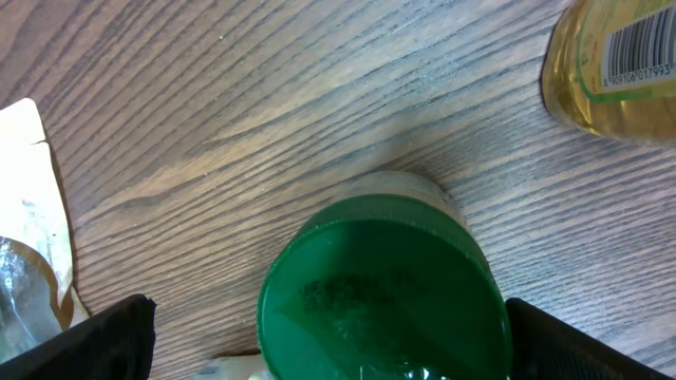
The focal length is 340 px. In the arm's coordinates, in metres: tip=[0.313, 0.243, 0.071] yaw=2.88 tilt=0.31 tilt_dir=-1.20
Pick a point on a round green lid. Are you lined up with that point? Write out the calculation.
Round green lid: pixel (386, 285)
Going straight down, the gripper lands at: (334, 313)
Gap right in the image ~ 0.014 m
Gap up in the image ~ 0.013 m
Image right, in the arm's axes = (cos(yaw), sin(yaw)) = (cos(2.88), sin(2.88)) = (-0.966, 0.259)
Image up, in the arm's axes = (-sin(yaw), cos(yaw)) = (-0.259, -0.966)
Move = gap right * image right + gap up * image up = 0.014 * (-0.966, 0.259) + 0.013 * (-0.259, -0.966) = (-0.017, -0.009) m
Goal = tip + move = (0.313, 0.243) + (-0.017, -0.009) = (0.296, 0.234) m
Length of the move = sqrt((-0.017)**2 + (-0.009)**2) = 0.019 m
Lined up (within 0.02 m)? 0.019 < 0.02, so yes
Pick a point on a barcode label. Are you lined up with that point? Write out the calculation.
Barcode label: pixel (619, 63)
Going straight down, the gripper lands at: (334, 313)
Gap right in the image ~ 0.075 m
Gap up in the image ~ 0.070 m
Image right, in the arm's axes = (cos(yaw), sin(yaw)) = (cos(2.88), sin(2.88)) = (-0.966, 0.259)
Image up, in the arm's axes = (-sin(yaw), cos(yaw)) = (-0.259, -0.966)
Move = gap right * image right + gap up * image up = 0.075 * (-0.966, 0.259) + 0.070 * (-0.259, -0.966) = (-0.091, -0.048) m
Goal = tip + move = (0.313, 0.243) + (-0.091, -0.048) = (0.222, 0.195) m
Length of the move = sqrt((-0.091)**2 + (-0.048)**2) = 0.103 m
Lined up (within 0.02 m)? 0.103 >= 0.02, so no
